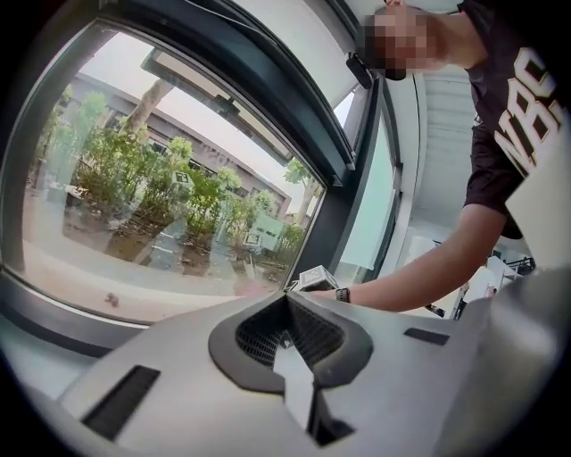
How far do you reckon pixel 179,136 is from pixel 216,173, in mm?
About 109 millimetres, straight-line.
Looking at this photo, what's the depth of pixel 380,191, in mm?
Its depth is about 1137 millimetres.
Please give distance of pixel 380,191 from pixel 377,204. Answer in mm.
Straight line: 137 millimetres.
